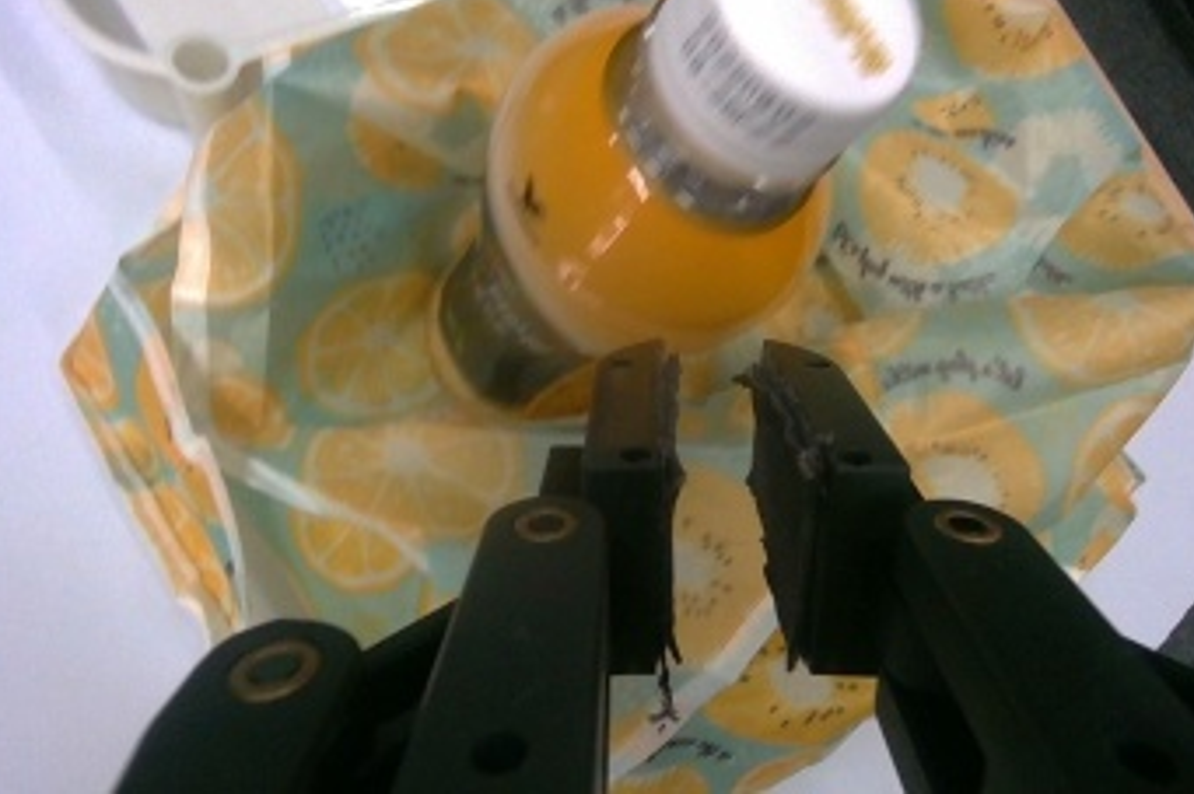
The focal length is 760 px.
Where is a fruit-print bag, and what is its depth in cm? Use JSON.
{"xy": [1006, 299], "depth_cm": 20.6}
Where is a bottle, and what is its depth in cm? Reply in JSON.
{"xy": [684, 110], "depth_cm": 9.4}
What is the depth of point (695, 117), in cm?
9.4
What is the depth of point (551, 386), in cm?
17.6
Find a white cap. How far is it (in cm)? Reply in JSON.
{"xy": [782, 36], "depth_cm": 8.6}
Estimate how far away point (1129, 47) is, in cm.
136.4
